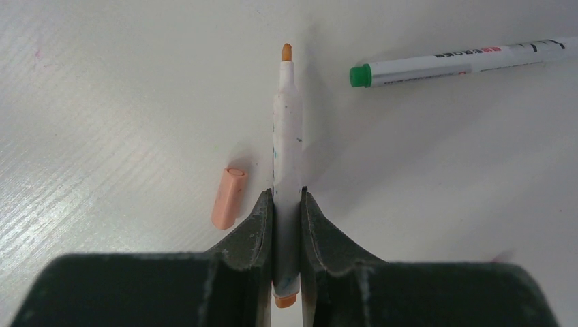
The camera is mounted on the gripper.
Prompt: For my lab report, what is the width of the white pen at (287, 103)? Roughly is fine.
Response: 1 centimeter

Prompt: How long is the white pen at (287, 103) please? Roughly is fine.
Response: 11 centimeters

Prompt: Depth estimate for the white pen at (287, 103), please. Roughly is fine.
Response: 12 centimeters

